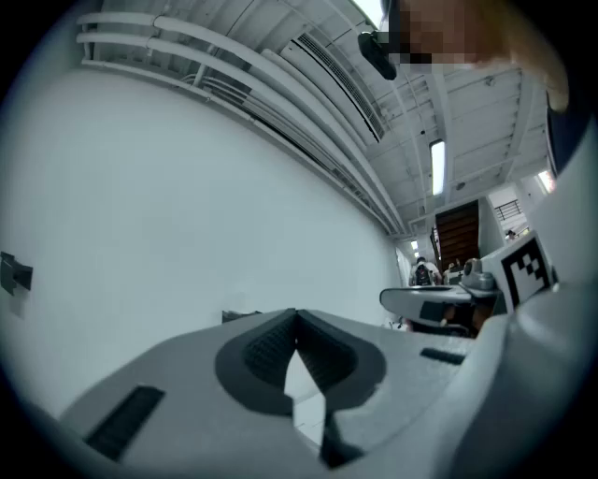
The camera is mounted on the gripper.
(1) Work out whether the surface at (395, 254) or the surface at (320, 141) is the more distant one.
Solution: the surface at (395, 254)
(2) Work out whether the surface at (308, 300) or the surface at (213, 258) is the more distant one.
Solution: the surface at (308, 300)
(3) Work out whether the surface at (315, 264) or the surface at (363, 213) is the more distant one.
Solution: the surface at (363, 213)
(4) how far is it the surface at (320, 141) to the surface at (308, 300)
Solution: about 137.6 cm
